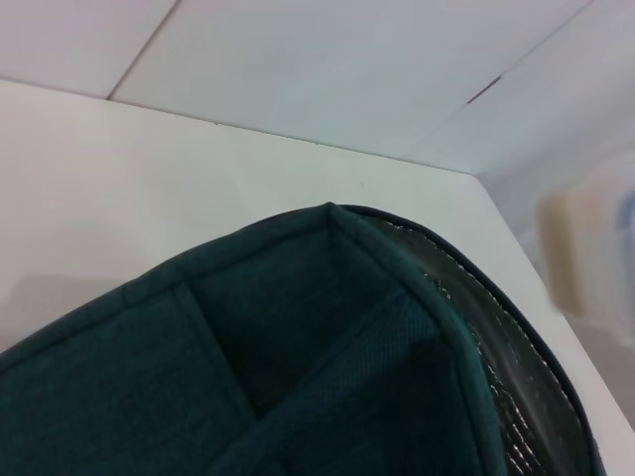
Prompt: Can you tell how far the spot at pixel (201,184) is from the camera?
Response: 45.5 centimetres

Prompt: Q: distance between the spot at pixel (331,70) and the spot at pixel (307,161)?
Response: 10.4 centimetres

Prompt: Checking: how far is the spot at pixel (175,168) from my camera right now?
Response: 44.4 centimetres

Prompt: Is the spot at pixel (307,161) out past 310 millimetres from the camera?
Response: Yep

